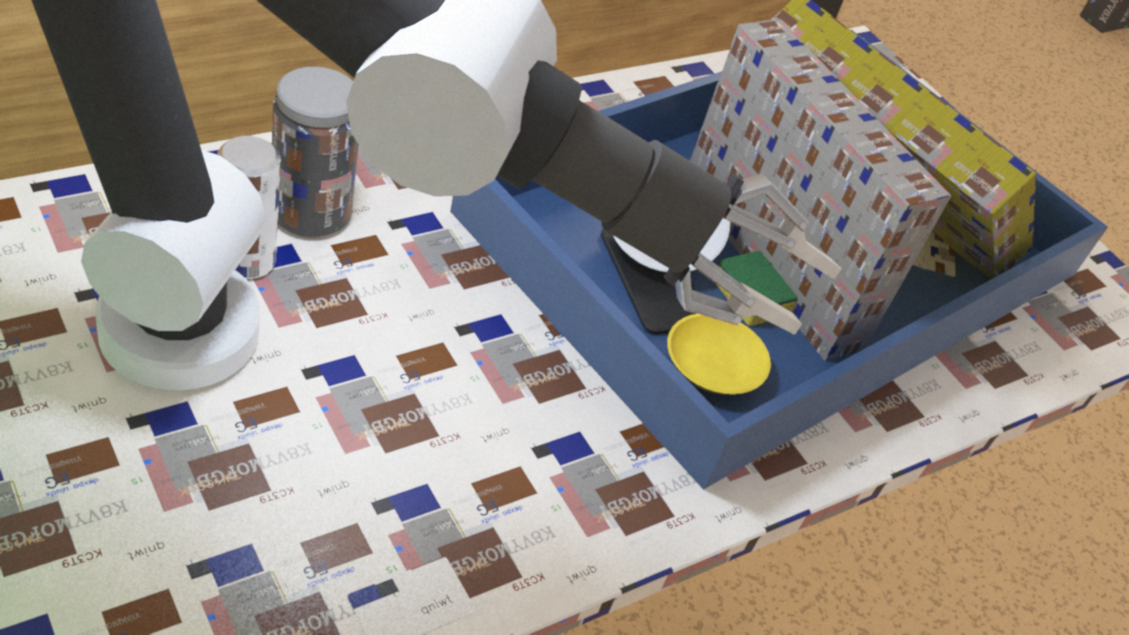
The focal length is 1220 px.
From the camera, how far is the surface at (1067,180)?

2.916 m

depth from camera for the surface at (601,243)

1.267 m

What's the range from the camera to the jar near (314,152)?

1.108 m

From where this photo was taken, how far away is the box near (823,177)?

1.155 m

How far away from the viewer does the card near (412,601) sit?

0.943 m

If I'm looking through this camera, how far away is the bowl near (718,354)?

1.184 m

